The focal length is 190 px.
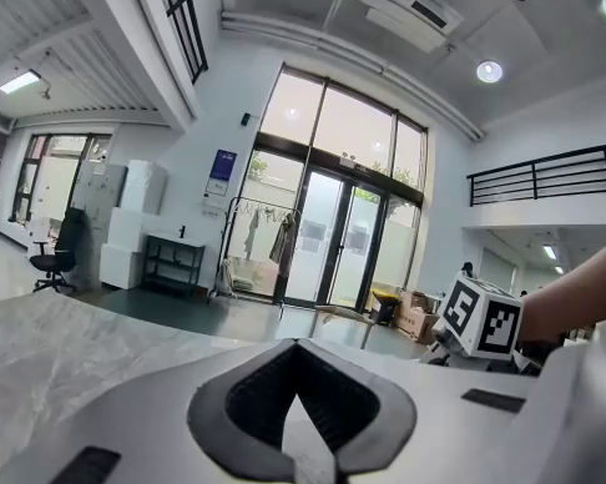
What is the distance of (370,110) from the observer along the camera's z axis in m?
3.221

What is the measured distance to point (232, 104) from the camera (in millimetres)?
2419

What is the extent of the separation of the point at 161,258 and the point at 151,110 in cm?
231.1

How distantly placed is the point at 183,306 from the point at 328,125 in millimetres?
3531

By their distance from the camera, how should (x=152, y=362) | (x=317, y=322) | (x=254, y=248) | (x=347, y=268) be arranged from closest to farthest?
(x=152, y=362) < (x=317, y=322) < (x=254, y=248) < (x=347, y=268)

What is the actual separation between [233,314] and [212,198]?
1.560m

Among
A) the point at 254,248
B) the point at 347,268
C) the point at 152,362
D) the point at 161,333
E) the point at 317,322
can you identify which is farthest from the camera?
the point at 347,268

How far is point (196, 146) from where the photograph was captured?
7.621ft

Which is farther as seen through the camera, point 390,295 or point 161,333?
point 390,295

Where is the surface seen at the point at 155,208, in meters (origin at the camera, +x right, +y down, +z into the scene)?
(-1.983, -0.465, 2.127)

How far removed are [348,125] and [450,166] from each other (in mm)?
2378

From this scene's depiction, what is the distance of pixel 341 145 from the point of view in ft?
10.086

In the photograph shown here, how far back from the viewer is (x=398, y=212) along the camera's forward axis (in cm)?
337.7

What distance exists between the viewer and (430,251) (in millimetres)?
3217

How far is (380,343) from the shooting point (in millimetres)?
2185

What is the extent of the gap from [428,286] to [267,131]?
3994mm

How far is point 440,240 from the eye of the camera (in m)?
3.271

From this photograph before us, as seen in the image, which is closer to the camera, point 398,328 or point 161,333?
point 161,333

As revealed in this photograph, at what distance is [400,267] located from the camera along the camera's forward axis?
3.412 metres

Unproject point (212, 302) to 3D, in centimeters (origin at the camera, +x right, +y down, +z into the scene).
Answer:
(-119.7, 80.1, 227.7)

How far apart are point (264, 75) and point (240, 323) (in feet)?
12.230

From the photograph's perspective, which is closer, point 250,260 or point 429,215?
point 250,260

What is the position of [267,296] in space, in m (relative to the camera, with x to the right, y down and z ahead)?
(-0.556, 0.853, 2.855)
